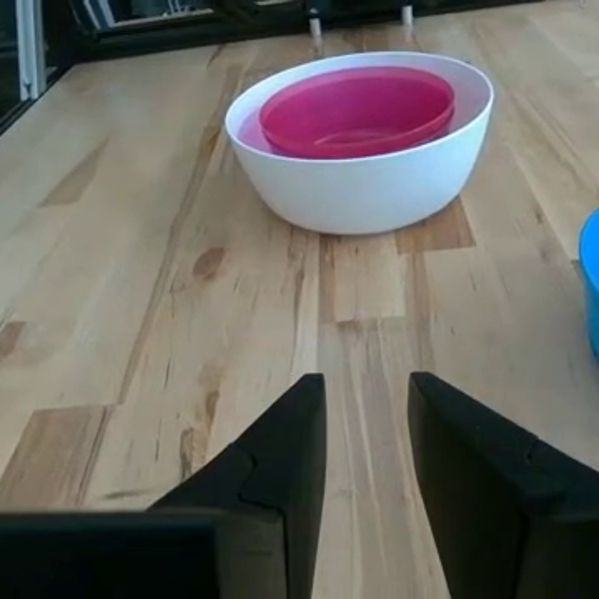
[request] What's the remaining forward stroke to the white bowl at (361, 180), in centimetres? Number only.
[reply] 19.0
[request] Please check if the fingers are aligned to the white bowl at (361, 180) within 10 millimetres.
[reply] nope
